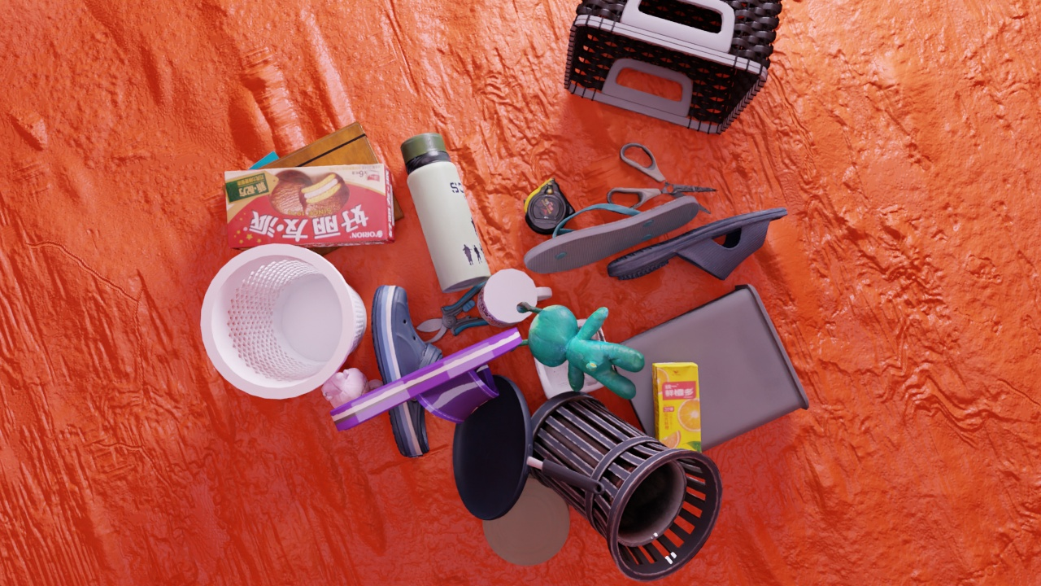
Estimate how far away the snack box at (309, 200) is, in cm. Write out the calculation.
Edges: (226, 212), (393, 203)
True span across the view ≈ 24.6 cm
Span in pixels = sqrt((393 - 226)^2 + (212 - 203)^2) = 167 px
Focal length ≈ 750 px
Depth = focal length * true span / span in pixels = 750 * 24.6 / 167 = 110.5 cm
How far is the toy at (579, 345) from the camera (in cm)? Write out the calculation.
Edges: (521, 343), (644, 362)
True span across the view ≈ 16.4 cm
Span in pixels = sqrt((644 - 521)^2 + (362 - 343)^2) = 124 px
Depth = focal length * true span / span in pixels = 750 * 16.4 / 124 = 99.2 cm
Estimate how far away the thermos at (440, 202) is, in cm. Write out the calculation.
Edges: (417, 134), (468, 288)
True span across the view ≈ 23.8 cm
Span in pixels = sqrt((468 - 417)^2 + (288 - 134)^2) = 162 px
Depth = focal length * true span / span in pixels = 750 * 23.8 / 162 = 110.2 cm
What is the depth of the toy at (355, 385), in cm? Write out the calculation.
Edges: (331, 405), (381, 381)
True span across the view ≈ 8.1 cm
Span in pixels = sqrt((381 - 331)^2 + (405 - 381)^2) = 55 px
Depth = focal length * true span / span in pixels = 750 * 8.1 / 55 = 110.5 cm
